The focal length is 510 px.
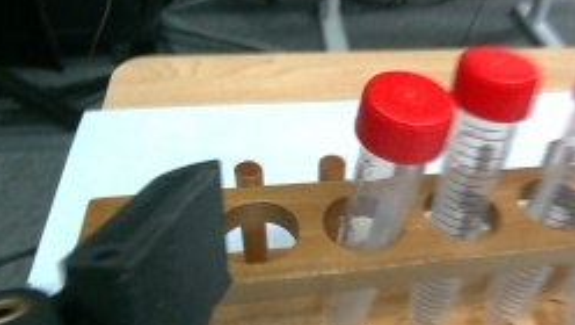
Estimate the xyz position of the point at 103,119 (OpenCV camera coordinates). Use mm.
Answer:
(-108, -25, 320)

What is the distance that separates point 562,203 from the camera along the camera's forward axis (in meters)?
0.14

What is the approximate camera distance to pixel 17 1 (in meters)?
1.20

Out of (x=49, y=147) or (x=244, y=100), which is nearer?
(x=244, y=100)

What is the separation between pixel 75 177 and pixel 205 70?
146mm

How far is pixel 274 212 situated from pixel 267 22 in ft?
5.48

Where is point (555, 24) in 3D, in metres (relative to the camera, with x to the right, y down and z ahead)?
(0.987, -0.514, 1.745)

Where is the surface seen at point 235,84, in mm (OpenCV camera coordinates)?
(-37, -57, 382)

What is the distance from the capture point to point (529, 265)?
0.450ft

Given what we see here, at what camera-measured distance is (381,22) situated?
1742 millimetres

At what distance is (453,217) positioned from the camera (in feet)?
0.46

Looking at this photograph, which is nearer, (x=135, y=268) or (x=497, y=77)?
(x=135, y=268)

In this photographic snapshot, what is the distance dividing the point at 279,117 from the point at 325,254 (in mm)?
194

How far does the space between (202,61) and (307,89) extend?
0.288ft

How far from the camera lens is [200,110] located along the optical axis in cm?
32.6

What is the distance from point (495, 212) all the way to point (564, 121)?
0.22 meters

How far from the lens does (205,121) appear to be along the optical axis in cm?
31.8

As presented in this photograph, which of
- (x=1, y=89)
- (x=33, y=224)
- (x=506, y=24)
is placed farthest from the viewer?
(x=506, y=24)

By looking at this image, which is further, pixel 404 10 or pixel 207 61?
pixel 404 10

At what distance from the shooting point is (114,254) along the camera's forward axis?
69 mm

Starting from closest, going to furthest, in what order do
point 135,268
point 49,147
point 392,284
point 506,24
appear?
point 135,268 < point 392,284 < point 49,147 < point 506,24

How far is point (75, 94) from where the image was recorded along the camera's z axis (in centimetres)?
136.0
